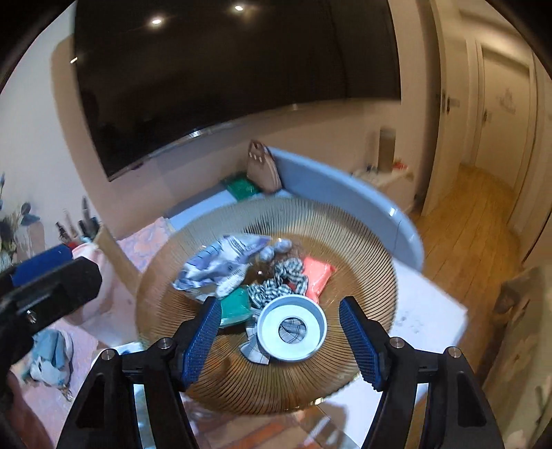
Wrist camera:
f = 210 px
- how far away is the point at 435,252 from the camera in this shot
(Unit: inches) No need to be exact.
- 50 in
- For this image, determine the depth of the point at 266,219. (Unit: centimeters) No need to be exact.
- 33 cm
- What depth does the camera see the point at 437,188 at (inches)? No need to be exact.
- 56 in
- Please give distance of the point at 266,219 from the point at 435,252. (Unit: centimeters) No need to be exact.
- 152 cm
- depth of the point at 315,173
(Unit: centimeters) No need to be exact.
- 36 cm
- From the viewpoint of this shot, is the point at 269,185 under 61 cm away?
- Yes
